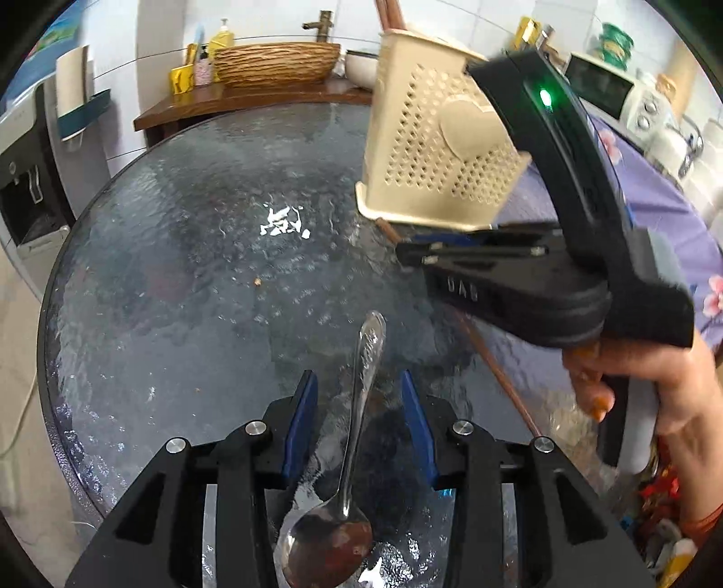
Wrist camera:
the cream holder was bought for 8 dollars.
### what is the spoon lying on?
table

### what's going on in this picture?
a hand holds a black device over a dark round table with a metal spoon and a cream holder full of holes, with a woven basin and a microwave in the background.

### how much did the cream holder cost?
it cost 8 dollars.

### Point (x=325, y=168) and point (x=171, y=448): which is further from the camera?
point (x=325, y=168)

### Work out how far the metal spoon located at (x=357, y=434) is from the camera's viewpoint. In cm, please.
12.4 cm

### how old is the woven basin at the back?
can't tell from the photo

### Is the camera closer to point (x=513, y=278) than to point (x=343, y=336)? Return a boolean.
true

